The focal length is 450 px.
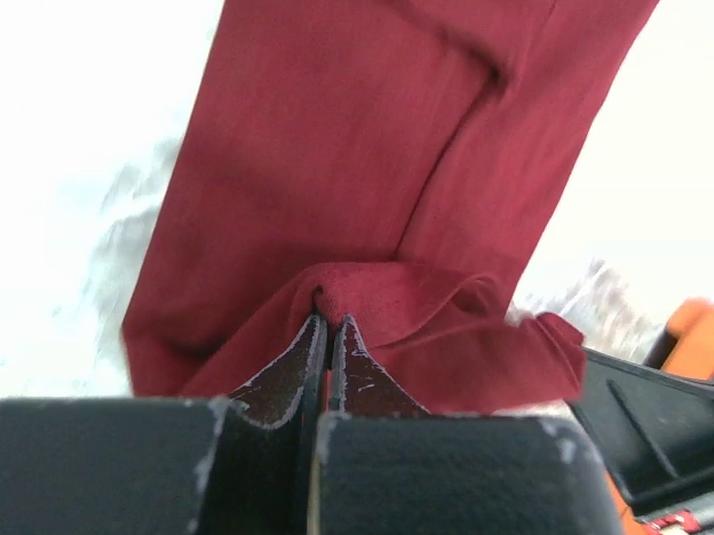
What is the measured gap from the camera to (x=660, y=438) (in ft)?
0.682

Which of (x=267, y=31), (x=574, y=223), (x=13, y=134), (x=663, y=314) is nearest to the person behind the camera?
(x=13, y=134)

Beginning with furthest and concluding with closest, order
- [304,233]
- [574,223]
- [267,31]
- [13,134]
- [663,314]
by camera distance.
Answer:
1. [663,314]
2. [574,223]
3. [304,233]
4. [267,31]
5. [13,134]

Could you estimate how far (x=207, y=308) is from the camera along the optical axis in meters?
0.204

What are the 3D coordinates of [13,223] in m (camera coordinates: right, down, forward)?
(-0.125, -0.016, 0.160)

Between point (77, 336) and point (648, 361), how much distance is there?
1.813ft

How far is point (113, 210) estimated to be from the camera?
17.5cm

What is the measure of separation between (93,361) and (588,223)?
0.339m

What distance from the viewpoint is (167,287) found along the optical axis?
193 millimetres

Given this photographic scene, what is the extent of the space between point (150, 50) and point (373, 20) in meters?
0.094

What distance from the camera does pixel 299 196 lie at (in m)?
0.209

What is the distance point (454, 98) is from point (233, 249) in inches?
5.35

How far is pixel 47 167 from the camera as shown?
15.9 cm

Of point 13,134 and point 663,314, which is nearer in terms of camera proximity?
point 13,134

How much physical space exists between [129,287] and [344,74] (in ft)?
0.431

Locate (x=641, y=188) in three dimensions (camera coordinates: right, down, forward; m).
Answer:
(0.232, -0.065, 0.365)

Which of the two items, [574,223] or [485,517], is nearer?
[485,517]

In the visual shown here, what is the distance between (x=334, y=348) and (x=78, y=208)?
0.123 meters

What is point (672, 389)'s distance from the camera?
21.0 cm

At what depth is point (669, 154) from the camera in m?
0.369

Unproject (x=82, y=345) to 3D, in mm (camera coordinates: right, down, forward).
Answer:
(-116, 33, 187)

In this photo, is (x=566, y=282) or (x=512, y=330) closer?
(x=512, y=330)

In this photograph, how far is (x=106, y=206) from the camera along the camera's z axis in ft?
0.569
